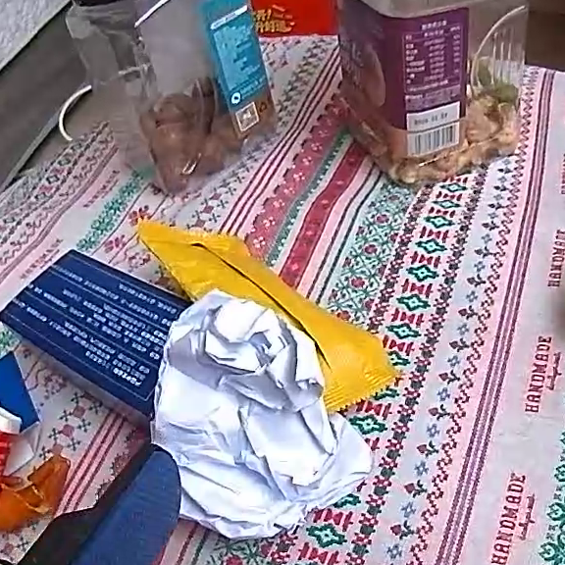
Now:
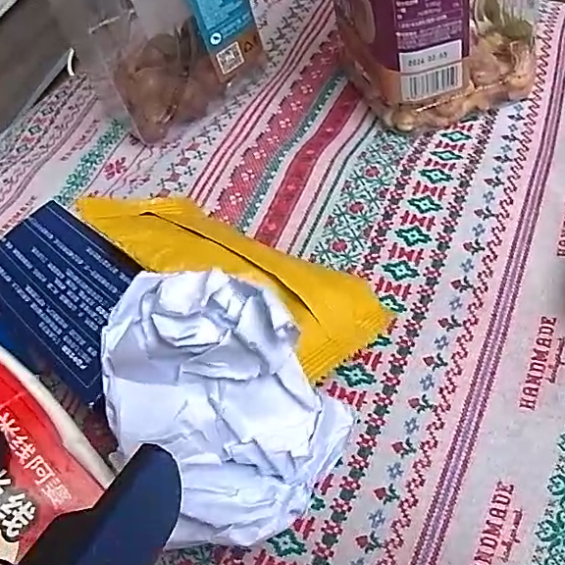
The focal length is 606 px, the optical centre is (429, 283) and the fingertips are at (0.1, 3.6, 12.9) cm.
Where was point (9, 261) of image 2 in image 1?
[40, 303]
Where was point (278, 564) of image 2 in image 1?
[321, 554]
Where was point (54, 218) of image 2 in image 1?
[79, 264]
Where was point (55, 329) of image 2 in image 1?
[102, 355]
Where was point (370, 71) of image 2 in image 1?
[377, 130]
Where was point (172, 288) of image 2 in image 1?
[226, 312]
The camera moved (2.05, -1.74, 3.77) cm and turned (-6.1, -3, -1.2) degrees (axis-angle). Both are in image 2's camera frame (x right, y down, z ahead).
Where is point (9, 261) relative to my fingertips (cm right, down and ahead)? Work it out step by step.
Match in image 1: (40, 303)
Lens distortion: too large to triangulate
Depth ≈ 22.0 cm
Right of the camera ≈ -18.5 cm
Down from the camera ≈ -1.0 cm
From the fingertips = (right, down, depth) - fingertips = (-18.5, -1.0, 22.0) - (0.1, 3.6, 12.9) = (-18.6, -4.6, 9.1) cm
Between the fingers? no
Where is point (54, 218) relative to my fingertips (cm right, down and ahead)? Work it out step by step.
Match in image 1: (79, 264)
Lens distortion: too large to triangulate
Depth ≈ 23.5 cm
Right of the camera ≈ -17.0 cm
Down from the camera ≈ -3.0 cm
From the fingertips = (right, down, depth) - fingertips = (-17.0, -3.0, 23.5) - (0.1, 3.6, 12.9) = (-17.1, -6.6, 10.6) cm
Between the fingers? no
